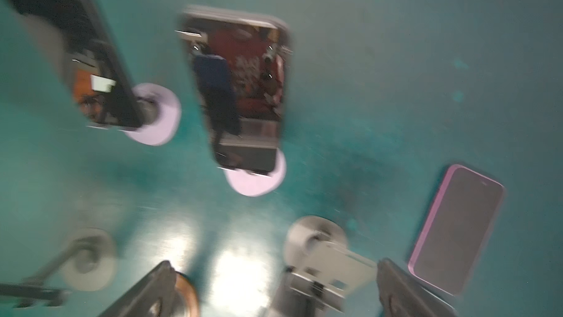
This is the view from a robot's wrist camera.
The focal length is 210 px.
To center on the pink-edged phone @ (458, 224), the arm must translate right.
To be level with the pink-edged phone @ (458, 224), the gripper must still advance 15 centimeters.
